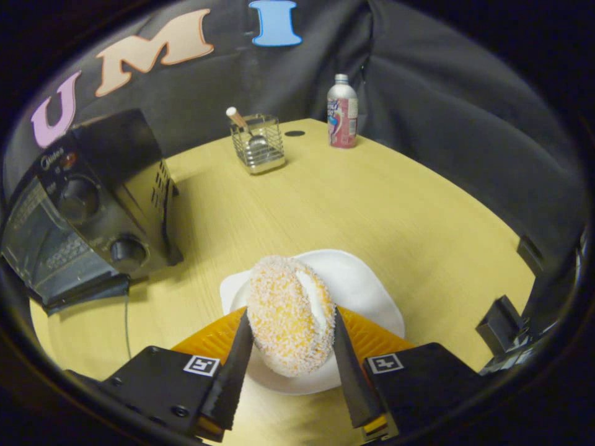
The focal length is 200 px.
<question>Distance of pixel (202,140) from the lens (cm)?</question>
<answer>~54.1 cm</answer>
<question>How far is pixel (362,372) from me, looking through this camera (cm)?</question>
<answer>~5.6 cm</answer>
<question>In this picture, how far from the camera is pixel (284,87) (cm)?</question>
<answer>~51.3 cm</answer>
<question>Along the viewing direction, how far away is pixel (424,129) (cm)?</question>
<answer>~53.5 cm</answer>
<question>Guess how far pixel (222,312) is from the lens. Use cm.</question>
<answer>~17.2 cm</answer>
